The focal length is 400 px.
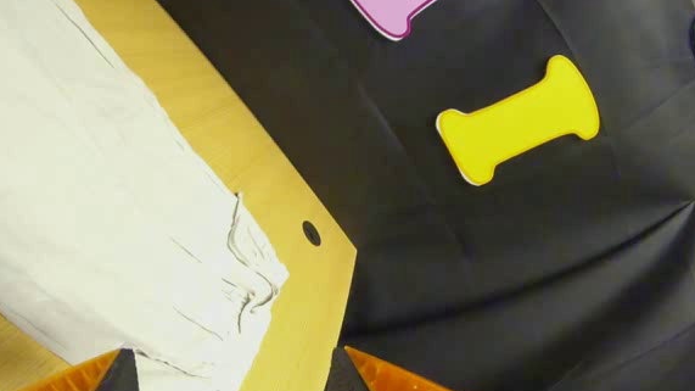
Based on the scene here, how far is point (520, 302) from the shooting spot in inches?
33.58

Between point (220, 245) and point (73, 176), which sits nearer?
point (73, 176)

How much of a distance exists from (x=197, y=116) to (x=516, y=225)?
65.6cm

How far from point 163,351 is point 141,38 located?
1.875ft

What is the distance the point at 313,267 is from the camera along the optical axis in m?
0.650

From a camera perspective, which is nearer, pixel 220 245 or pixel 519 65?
pixel 220 245

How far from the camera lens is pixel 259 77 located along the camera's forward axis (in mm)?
729

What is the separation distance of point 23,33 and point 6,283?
0.346 m

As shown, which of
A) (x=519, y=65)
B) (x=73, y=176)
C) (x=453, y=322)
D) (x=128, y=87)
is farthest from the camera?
(x=453, y=322)

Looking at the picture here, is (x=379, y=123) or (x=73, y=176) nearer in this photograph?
(x=73, y=176)

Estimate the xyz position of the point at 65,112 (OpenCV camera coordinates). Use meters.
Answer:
(-0.290, -0.101, 0.321)

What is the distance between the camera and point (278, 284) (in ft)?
1.648

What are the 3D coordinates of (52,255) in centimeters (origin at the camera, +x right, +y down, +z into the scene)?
(-23.0, 5.8, 24.3)

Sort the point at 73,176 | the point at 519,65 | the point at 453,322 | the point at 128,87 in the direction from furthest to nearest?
the point at 453,322, the point at 519,65, the point at 128,87, the point at 73,176

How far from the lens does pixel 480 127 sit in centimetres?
68.3

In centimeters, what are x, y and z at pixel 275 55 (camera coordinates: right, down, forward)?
(-12.6, -30.7, 70.0)

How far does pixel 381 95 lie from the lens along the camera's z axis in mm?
699

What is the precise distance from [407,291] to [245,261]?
0.548 meters

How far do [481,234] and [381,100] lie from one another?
0.370 meters

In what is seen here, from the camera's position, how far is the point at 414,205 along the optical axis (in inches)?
31.37

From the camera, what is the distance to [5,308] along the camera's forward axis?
18.5 cm

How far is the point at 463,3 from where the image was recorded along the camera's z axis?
0.587 m

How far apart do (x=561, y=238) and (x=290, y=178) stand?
0.599m
